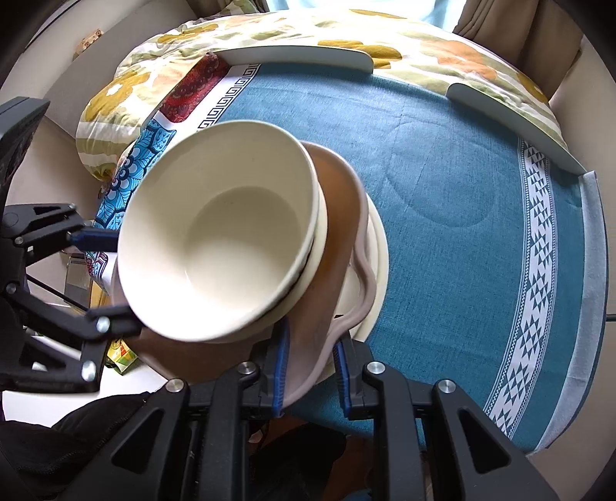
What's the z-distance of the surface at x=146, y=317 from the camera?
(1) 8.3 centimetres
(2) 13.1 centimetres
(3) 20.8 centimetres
(1)
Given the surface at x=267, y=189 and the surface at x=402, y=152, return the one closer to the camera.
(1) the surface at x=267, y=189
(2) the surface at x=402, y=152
(1)
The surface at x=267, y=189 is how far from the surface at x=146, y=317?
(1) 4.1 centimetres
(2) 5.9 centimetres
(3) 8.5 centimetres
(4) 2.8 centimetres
(3)
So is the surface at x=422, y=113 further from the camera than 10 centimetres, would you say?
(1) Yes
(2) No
(1)
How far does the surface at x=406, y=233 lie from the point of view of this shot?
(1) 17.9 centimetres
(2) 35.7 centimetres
(1)
